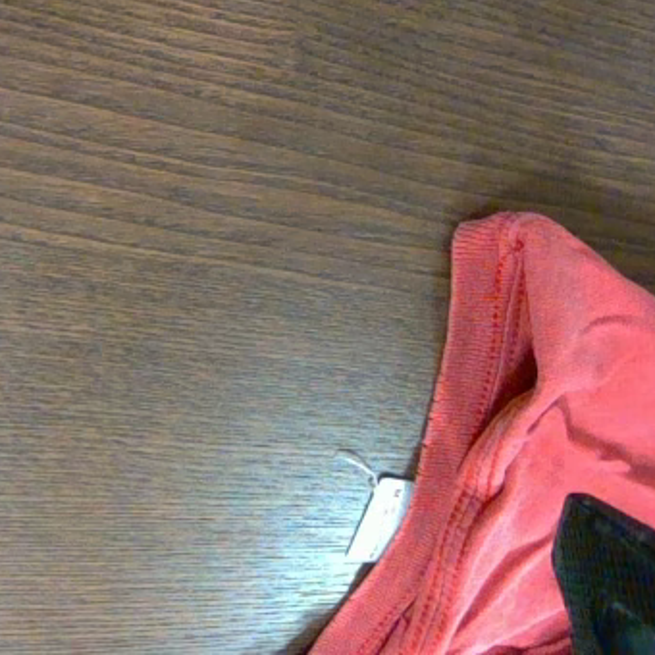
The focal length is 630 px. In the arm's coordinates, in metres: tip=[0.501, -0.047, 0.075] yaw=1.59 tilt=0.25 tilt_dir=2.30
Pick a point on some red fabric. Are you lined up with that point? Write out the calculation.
Red fabric: at (600, 403)
Going straight down, the gripper lands at: (200, 347)
Gap right in the image ≈ 0.124 m
Gap up in the image ≈ -0.022 m
Image right, in the arm's axes = (cos(yaw), sin(yaw)) = (cos(1.59), sin(1.59)) = (-0.019, 1.000)
Image up, in the arm's axes = (-sin(yaw), cos(yaw)) = (-1.000, -0.019)
Move = gap right × image right + gap up × image up = 0.124 × (-0.019, 1.000) + (-0.022) × (-1.000, -0.019) = (0.020, 0.124) m
New position = tip + move = (0.501, -0.047) + (0.020, 0.124) = (0.521, 0.077) m
Length of the move = √(0.020² + 0.124²) = 0.126 m
Lined up (within 0.02 m)? 0.126 ≥ 0.02, so no
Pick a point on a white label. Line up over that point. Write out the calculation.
White label: at (392, 494)
Going straight down, the gripper lands at: (200, 347)
Gap right in the image ≈ 0.061 m
Gap up in the image ≈ -0.054 m
Image right, in the arm's axes = (cos(yaw), sin(yaw)) = (cos(1.59), sin(1.59)) = (-0.019, 1.000)
Image up, in the arm's axes = (-sin(yaw), cos(yaw)) = (-1.000, -0.019)
Move = gap right × image right + gap up × image up = 0.061 × (-0.019, 1.000) + (-0.054) × (-1.000, -0.019) = (0.053, 0.062) m
New position = tip + move = (0.501, -0.047) + (0.053, 0.062) = (0.554, 0.015) m
Length of the move = √(0.053² + 0.062²) = 0.082 m
Already lined up (within 0.02 m)? 0.082 ≥ 0.02, so no
